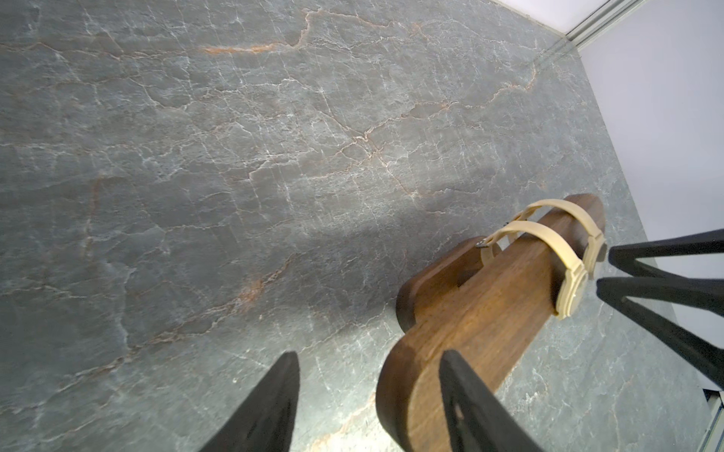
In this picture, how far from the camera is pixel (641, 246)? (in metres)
0.179 metres
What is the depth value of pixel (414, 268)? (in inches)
8.8 inches
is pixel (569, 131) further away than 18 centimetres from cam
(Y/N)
Y
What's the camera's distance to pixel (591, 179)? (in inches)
16.9 inches
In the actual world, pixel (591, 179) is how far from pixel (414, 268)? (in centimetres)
41.2 centimetres
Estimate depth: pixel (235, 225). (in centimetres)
16.7 centimetres
